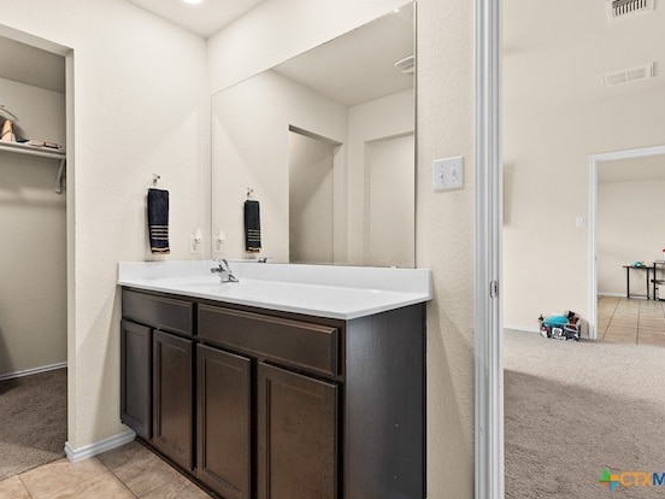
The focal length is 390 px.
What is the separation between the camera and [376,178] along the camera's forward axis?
178 cm

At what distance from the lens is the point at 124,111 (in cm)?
213

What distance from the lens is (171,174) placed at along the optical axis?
236cm

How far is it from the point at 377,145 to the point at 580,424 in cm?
203

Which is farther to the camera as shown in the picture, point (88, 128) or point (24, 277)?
point (24, 277)

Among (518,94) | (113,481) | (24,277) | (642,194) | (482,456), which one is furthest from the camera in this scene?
(642,194)

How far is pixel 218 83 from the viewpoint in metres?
2.48

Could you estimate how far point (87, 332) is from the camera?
200cm

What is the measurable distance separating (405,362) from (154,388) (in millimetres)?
1259

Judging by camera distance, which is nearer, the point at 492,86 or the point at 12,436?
the point at 492,86

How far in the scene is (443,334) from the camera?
4.92 feet

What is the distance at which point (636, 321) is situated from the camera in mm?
5432

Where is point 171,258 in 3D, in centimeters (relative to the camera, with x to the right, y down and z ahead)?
(-101, 6, 238)

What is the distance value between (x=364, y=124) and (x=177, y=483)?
6.15 feet

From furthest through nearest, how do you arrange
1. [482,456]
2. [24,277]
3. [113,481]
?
1. [24,277]
2. [113,481]
3. [482,456]

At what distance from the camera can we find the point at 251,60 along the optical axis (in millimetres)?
2291

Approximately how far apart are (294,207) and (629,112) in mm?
4189

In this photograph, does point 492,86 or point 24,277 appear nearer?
point 492,86

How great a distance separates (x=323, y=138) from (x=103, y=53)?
1295mm

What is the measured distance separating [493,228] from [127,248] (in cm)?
190

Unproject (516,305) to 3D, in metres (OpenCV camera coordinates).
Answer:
(2.30, 0.70, 4.96)

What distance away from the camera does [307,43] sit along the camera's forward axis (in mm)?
2012

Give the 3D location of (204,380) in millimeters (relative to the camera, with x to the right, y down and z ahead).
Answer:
(-536, 544, 1593)
